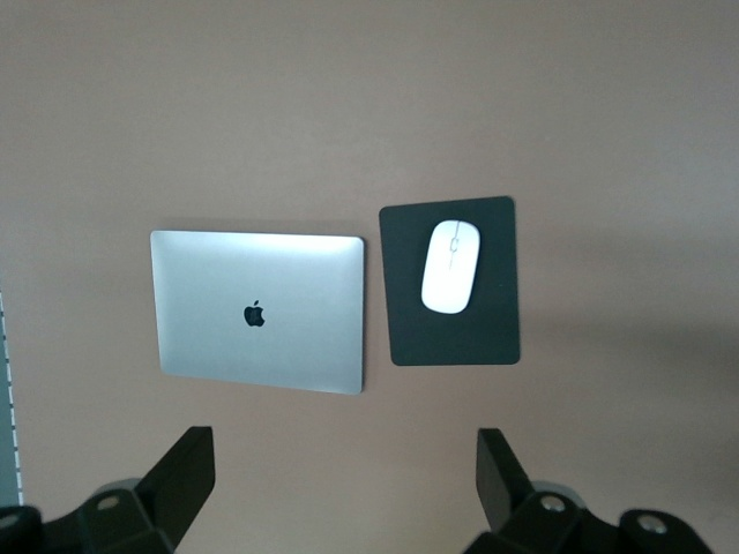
* **the mouse camera range:** 53.3 cm.
* **breadth of the mouse:** 5.7 cm.
* **the mouse tip-to-tip length:** 11.4 cm.
